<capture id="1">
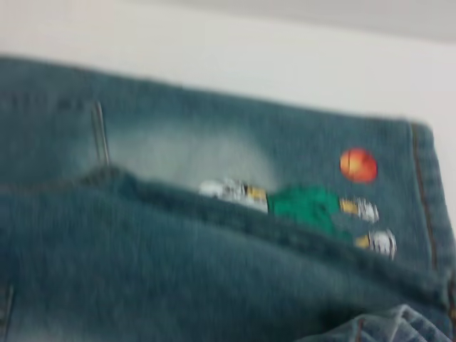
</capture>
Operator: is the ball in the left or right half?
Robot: Right
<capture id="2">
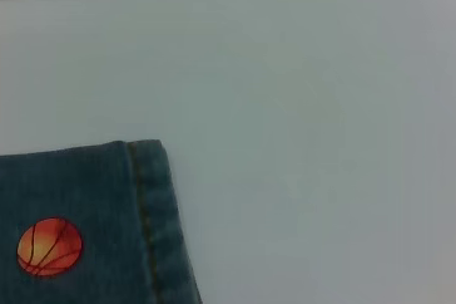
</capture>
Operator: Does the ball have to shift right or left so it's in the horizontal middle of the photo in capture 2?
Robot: Right
